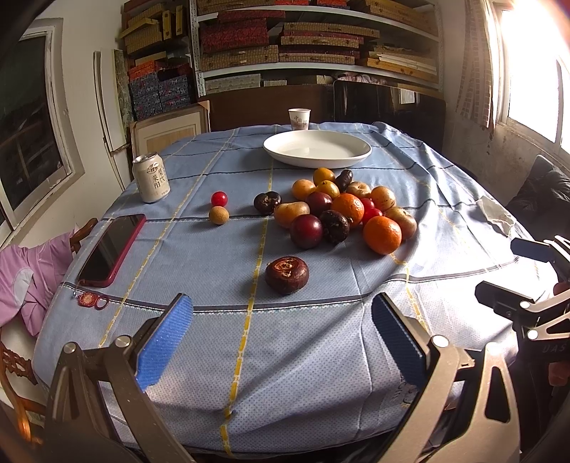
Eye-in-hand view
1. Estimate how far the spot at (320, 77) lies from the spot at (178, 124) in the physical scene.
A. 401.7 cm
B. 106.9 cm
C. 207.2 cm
B.
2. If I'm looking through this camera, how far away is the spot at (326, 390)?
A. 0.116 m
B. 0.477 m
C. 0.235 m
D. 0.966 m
A.
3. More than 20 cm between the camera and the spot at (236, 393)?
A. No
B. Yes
A.
